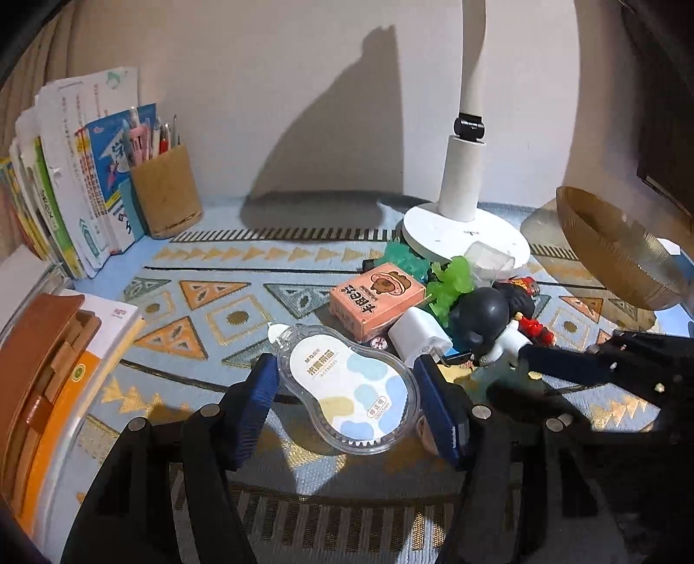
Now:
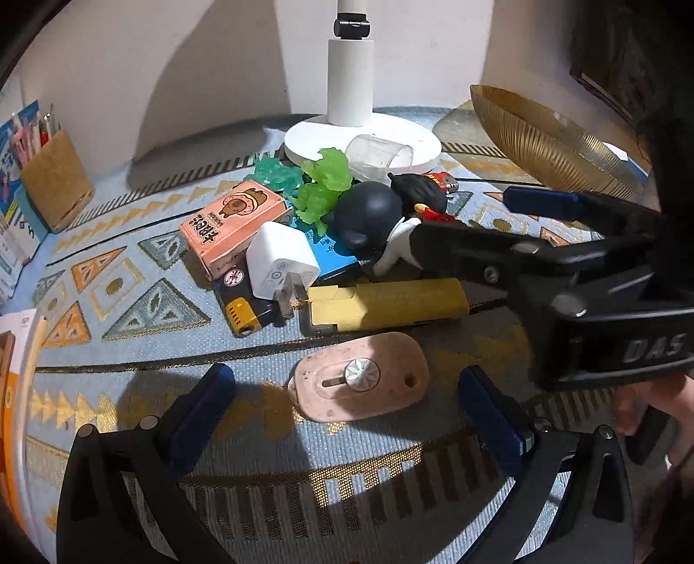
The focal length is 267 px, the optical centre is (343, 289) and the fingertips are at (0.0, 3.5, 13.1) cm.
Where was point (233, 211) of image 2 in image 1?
[383, 289]
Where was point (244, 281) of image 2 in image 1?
[388, 348]
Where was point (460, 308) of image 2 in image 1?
[539, 392]
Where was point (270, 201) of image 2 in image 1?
[414, 287]
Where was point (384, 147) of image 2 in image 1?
[495, 256]
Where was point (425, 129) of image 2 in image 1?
[516, 230]
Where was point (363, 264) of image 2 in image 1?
[473, 352]
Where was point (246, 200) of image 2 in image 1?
[393, 282]
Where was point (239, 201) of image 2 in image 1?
[387, 282]
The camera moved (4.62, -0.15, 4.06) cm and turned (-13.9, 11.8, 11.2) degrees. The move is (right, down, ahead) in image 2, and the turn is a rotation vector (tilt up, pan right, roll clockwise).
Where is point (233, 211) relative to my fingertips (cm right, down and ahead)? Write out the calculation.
In image 1: (383, 289)
Lens distortion: too large to triangulate
Estimated depth ≈ 13.6 cm
Right of the camera ≈ -6.2 cm
Down from the camera ≈ -4.4 cm
From the fingertips = (right, down, depth) - fingertips = (-6.2, -4.4, 13.6) - (0.0, 3.5, 13.1) = (-6.2, -7.9, 0.5) cm
Would closing now pinch that exact spot? no
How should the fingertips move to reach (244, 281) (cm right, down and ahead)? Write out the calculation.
In image 1: (388, 348)
Lens distortion: too large to triangulate
Estimated depth ≈ 13.2 cm
Right of the camera ≈ -5.2 cm
Down from the camera ≈ -0.4 cm
From the fingertips = (right, down, depth) - fingertips = (-5.2, -0.4, 13.2) - (0.0, 3.5, 13.1) = (-5.2, -3.9, 0.1) cm
Would closing now pinch that exact spot? no
